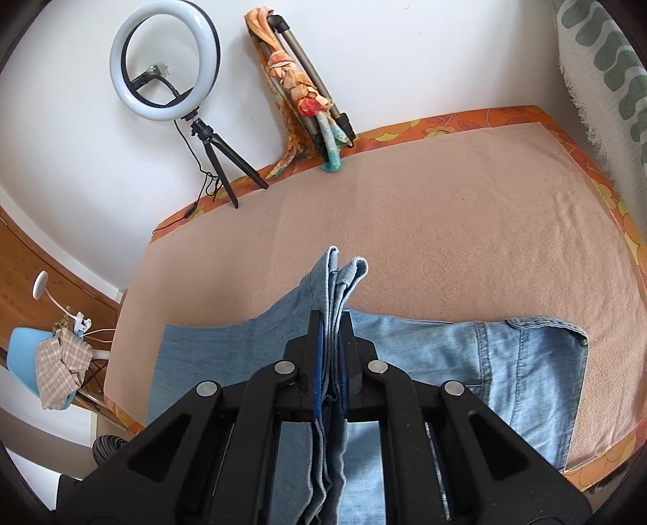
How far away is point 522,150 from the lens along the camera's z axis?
0.289 metres

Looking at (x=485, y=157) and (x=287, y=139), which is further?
(x=287, y=139)

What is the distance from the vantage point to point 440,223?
29.1 centimetres

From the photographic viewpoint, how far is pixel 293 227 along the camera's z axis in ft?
1.294

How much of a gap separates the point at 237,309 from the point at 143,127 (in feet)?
1.784

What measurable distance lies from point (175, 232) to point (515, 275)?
0.742 m

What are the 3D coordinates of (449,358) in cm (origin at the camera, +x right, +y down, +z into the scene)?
(10.7, 8.6, 18.4)

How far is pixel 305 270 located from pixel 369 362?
259 mm

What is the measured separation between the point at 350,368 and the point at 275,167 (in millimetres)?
489

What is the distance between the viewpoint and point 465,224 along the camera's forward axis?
0.274m

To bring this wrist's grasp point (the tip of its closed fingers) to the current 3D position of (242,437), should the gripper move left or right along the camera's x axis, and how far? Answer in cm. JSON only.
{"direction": "left", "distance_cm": 2.2}

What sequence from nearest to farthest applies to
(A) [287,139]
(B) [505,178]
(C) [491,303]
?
(C) [491,303] < (B) [505,178] < (A) [287,139]

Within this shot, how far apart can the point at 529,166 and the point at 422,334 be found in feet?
1.034

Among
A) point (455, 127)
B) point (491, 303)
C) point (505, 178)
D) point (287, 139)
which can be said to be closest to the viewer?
point (491, 303)

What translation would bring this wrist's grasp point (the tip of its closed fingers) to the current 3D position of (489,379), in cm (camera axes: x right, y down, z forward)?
(13.3, 6.3, 2.4)

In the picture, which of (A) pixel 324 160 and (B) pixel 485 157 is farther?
(A) pixel 324 160

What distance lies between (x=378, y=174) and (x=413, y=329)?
260mm

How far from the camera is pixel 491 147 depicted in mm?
320

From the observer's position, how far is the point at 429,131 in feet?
1.314

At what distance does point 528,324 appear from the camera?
0.530 feet

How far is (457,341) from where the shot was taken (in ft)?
0.616

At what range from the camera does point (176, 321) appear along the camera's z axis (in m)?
0.394

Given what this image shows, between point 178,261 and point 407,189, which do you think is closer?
point 407,189

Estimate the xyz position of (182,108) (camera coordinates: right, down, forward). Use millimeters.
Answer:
(-255, -267, 336)

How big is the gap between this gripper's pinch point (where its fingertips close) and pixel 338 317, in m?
0.016

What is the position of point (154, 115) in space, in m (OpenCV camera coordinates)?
(-0.331, -0.276, 0.342)

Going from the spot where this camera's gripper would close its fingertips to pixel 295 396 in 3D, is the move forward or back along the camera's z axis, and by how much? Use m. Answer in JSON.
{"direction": "back", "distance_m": 0.061}
